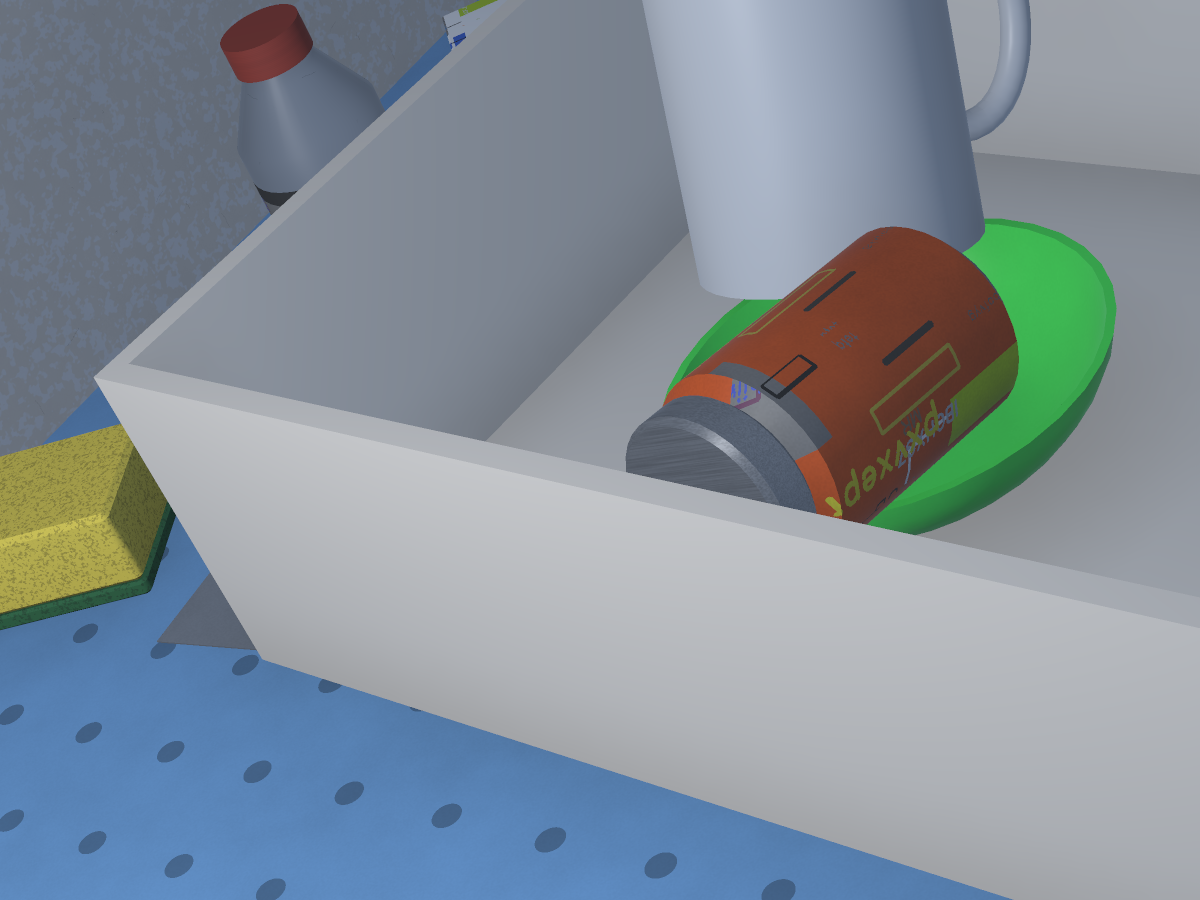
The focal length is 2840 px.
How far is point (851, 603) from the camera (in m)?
0.675
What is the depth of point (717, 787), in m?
0.784
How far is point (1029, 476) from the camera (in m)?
0.821
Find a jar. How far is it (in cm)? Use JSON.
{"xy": [842, 383], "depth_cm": 76.1}
